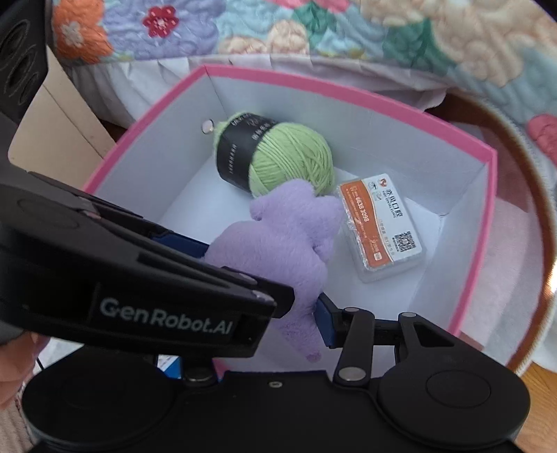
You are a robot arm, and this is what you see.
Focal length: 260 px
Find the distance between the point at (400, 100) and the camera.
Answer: 0.200 metres
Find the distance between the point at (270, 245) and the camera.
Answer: 0.135 metres
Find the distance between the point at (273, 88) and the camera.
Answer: 0.208 metres
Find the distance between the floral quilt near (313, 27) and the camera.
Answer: 0.182 metres
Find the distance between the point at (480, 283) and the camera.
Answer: 0.187 metres
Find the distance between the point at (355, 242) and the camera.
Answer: 0.205 metres
